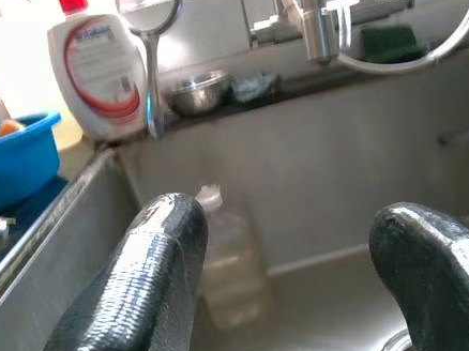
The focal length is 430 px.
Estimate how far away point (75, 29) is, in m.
0.444
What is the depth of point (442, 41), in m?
0.542
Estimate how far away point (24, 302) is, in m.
0.249
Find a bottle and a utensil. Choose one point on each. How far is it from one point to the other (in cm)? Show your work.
Bottle: at (237, 291), depth ≈ 50.5 cm
Utensil: at (196, 95), depth ≈ 48.5 cm
Offset in the image plane ≈ 23.2 cm
Depth offset = 50.5 - 48.5 = 2.0 cm
Distance = √(offset in the image plane² + depth offset²) = √(23.2² + 2.0²) = 23.3 cm
